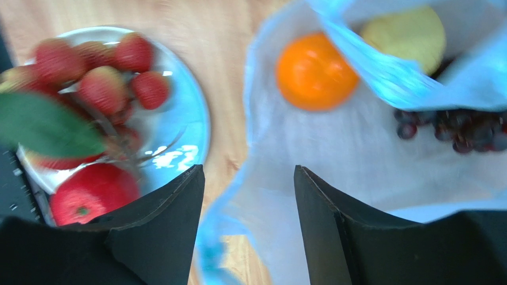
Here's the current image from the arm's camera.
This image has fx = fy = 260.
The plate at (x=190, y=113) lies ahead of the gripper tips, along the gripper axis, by 0.12 meters.
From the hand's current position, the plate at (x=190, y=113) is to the left.
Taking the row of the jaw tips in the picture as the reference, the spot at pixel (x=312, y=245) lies below it.
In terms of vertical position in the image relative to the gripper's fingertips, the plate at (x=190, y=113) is further up.
